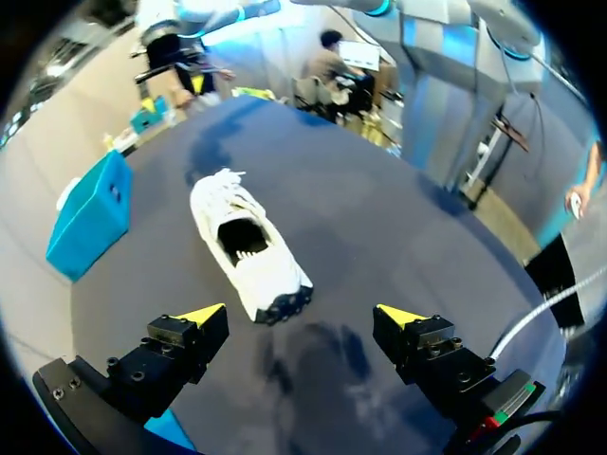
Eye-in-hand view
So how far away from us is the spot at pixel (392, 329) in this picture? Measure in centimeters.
8.1
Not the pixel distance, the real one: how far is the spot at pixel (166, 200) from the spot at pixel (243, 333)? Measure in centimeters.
37.3
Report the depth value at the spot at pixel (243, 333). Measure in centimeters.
23.1
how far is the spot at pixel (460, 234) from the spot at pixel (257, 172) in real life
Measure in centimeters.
43.3
